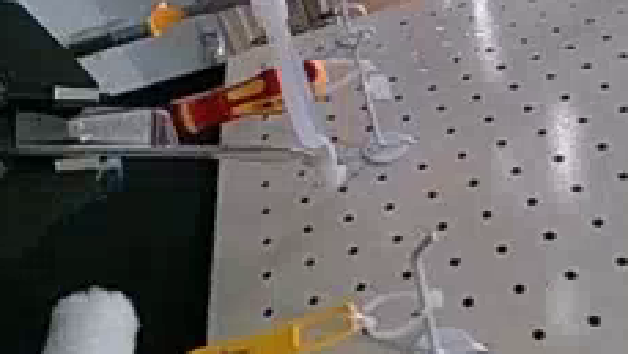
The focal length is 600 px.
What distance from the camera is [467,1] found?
0.558 meters

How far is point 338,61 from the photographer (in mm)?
544

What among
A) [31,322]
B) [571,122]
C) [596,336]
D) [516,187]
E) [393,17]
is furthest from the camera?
[393,17]

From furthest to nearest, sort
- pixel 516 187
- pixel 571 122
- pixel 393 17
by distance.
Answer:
pixel 393 17
pixel 571 122
pixel 516 187

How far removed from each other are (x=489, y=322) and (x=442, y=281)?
3.7 centimetres

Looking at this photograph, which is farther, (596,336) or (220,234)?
(220,234)

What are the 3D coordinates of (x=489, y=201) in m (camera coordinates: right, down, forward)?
(0.112, 0.015, 0.376)

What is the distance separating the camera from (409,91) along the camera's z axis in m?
0.482

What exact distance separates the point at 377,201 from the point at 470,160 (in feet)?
0.232

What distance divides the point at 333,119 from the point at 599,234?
22.8 centimetres

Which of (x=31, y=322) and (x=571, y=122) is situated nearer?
(x=571, y=122)

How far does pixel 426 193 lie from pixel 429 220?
0.080 ft

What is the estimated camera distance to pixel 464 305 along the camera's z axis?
331mm

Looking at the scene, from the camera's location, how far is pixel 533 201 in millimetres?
368

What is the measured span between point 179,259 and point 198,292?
39 millimetres

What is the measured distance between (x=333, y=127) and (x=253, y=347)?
0.229 metres

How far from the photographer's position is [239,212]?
17.29 inches

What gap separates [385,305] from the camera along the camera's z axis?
1.134ft

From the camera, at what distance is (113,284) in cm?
44.1

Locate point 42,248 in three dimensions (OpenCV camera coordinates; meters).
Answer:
(-0.218, 0.057, 0.492)

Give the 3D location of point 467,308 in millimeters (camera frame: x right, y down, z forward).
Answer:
(85, 72, 329)

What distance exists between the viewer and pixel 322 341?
28.1 centimetres

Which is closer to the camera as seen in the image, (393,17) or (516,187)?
(516,187)
